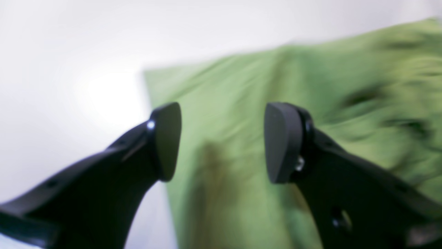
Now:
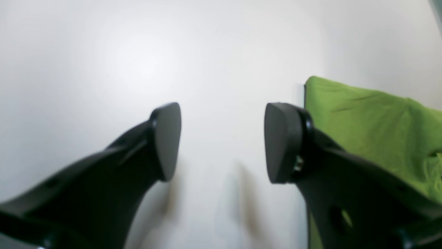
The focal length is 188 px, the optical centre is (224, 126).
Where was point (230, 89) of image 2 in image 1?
[35, 126]
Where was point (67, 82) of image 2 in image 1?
out of view
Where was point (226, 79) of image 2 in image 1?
[29, 116]
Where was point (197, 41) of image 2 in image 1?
out of view
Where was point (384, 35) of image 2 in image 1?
out of view
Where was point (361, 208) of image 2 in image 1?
on the gripper
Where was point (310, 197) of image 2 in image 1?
on the gripper
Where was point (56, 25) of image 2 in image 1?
out of view
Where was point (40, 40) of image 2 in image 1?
out of view
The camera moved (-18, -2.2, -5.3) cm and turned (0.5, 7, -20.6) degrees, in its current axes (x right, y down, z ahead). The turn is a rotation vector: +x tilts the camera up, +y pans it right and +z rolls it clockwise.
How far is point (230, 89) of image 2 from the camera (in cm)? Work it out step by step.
Same point in image 1: (35, 126)
Lens distortion: small
Corrected for the turn = (35, 126) rotated by (-0.5, -7, 20.6) degrees = (-3, 47)
Disparity in x = -3 − 230 = -233 px
Pixels from centre = -3 − 224 = -227 px
Depth = (focal length × move right − pixels from centre × move ahead) ÷ disparity = (188 × (-18) − (-227) × (-5.3)) ÷ (-233) = (-3384 − 1203.1) ÷ (-233) = -4587.1 ÷ (-233) = 19.7 cm
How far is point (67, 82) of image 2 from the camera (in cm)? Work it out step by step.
Same point in image 1: out of view, so can't triangulate
Estimated depth ≈ 15.2 cm
